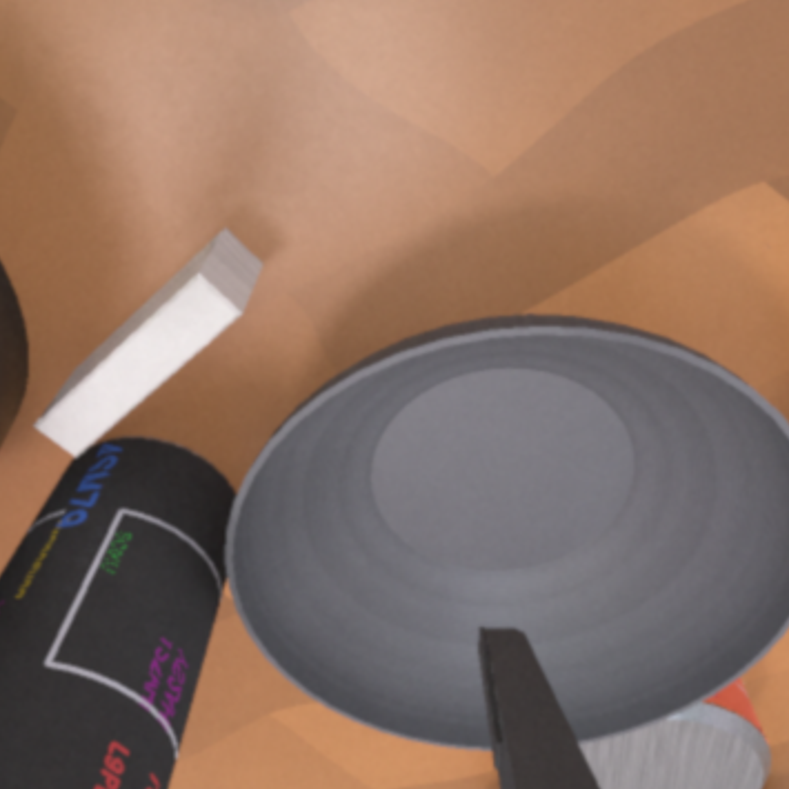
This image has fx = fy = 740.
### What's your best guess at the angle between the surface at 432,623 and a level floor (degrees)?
43

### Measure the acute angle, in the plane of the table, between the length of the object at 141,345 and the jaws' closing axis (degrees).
41

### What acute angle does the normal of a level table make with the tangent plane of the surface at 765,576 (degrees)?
25

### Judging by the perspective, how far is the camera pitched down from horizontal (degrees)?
57

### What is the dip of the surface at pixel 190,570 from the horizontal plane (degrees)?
90

